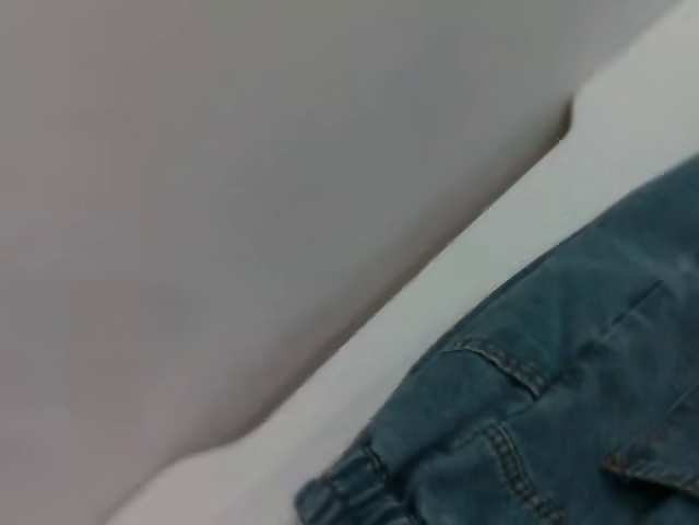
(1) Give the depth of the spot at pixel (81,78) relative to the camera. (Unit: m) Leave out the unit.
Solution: 0.230
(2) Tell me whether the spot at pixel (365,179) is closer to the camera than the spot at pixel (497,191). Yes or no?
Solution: Yes
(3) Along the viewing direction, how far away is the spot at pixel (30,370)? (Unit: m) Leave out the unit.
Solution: 0.285
